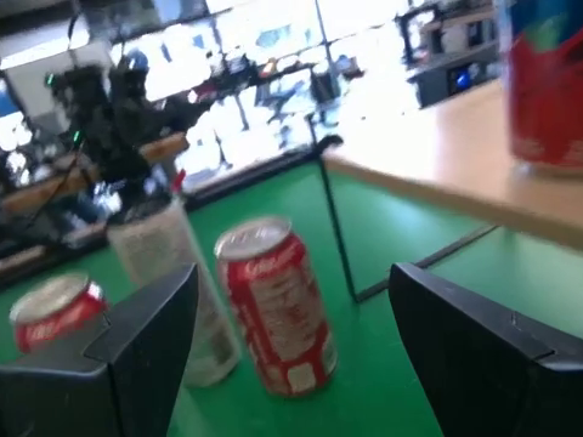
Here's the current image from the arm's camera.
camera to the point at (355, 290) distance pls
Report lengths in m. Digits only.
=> 0.382
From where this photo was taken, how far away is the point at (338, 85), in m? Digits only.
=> 3.011
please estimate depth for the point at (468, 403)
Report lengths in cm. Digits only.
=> 7.7
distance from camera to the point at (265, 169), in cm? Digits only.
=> 79.5
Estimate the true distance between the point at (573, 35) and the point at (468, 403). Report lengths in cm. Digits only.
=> 14.5
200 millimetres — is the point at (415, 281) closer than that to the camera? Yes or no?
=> yes
